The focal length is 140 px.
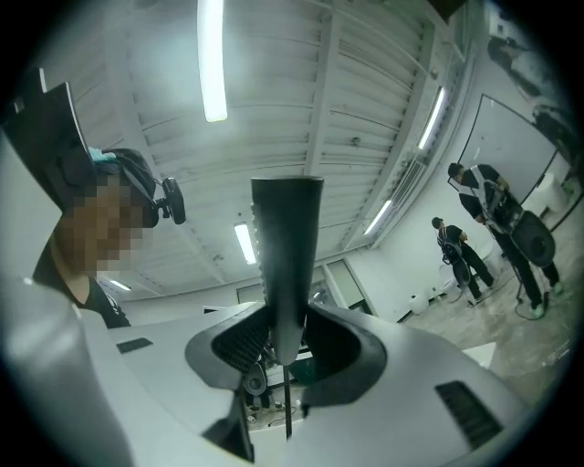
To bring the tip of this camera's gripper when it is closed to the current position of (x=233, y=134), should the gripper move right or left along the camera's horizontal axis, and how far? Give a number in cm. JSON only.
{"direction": "left", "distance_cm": 57.5}

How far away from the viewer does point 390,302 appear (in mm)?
3154

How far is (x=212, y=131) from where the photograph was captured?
1044 millimetres

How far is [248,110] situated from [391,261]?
499.2 cm

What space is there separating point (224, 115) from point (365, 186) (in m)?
2.527

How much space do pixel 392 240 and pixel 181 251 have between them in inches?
208.90

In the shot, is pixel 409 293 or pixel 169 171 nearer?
pixel 169 171

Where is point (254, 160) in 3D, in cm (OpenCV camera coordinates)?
(-42.3, -86.1, 144.2)

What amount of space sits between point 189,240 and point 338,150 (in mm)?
2481

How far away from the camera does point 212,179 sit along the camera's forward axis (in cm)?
141.6

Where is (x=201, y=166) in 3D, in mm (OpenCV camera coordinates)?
(-979, -757, 1253)

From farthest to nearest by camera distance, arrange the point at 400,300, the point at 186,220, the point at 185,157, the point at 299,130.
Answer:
1. the point at 400,300
2. the point at 186,220
3. the point at 299,130
4. the point at 185,157

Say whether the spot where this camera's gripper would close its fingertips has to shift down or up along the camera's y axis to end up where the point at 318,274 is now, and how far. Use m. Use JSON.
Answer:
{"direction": "down", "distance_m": 1.062}

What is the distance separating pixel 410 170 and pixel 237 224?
3.390m

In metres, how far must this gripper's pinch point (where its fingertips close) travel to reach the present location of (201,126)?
1.626

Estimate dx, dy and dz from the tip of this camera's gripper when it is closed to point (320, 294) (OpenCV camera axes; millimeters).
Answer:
(821, 1547, 3442)

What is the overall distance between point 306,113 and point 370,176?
168.2 centimetres

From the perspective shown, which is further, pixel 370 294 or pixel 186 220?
pixel 370 294

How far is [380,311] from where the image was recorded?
9.882 ft

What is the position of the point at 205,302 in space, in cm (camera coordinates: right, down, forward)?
(-210.2, 164.9, 288.8)

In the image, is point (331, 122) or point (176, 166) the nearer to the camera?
point (176, 166)

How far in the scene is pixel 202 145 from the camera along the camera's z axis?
1.099m

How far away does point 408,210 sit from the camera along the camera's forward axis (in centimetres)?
297.4

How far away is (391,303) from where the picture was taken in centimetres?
313.4

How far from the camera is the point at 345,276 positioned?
379.1 centimetres

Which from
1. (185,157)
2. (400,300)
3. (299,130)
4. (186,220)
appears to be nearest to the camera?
(185,157)

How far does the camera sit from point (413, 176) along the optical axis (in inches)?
84.97
